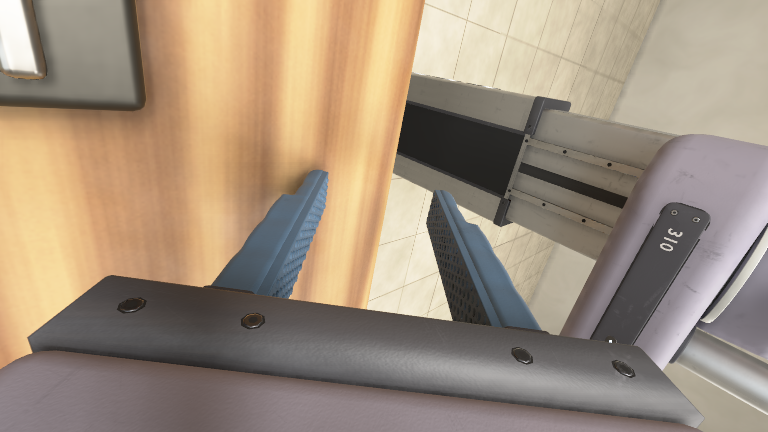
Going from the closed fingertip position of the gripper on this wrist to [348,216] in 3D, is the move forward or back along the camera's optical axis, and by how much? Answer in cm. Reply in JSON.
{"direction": "forward", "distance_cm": 3.0}

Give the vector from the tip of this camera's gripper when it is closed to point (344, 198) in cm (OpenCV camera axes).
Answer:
(-2.4, -0.1, 2.0)

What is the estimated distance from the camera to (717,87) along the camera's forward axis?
2.639 metres

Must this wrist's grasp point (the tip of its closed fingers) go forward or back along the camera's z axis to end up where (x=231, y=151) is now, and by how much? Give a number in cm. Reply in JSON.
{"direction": "back", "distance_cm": 4.3}

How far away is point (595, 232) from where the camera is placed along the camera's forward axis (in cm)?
48.0

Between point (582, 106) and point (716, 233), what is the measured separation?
286.4 centimetres

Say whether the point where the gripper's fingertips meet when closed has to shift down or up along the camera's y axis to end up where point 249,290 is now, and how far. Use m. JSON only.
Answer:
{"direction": "down", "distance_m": 0.032}

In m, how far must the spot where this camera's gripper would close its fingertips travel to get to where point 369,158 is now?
0.035

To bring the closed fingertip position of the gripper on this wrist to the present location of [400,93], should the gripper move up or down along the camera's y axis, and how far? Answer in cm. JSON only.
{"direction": "up", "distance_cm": 7.1}

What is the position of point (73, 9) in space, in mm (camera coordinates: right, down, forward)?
(-92, -61, 100)

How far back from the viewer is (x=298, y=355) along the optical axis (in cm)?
6.4

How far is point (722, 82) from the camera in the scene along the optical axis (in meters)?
2.615

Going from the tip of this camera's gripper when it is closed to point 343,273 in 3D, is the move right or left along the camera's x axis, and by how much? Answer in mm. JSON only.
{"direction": "left", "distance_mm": 28}

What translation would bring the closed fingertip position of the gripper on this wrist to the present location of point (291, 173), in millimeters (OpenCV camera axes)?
(-50, -14, -15)

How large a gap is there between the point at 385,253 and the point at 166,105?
5.155ft

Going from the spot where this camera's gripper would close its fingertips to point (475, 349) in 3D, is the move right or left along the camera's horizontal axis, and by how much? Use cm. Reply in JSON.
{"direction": "right", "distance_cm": 2.3}

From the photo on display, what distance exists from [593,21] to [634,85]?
1255 mm

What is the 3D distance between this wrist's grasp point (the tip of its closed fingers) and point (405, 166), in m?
0.529

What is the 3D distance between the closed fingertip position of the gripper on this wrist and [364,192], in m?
0.033

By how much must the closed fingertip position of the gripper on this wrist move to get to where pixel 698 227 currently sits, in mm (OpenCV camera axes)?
(231, 19, 35)
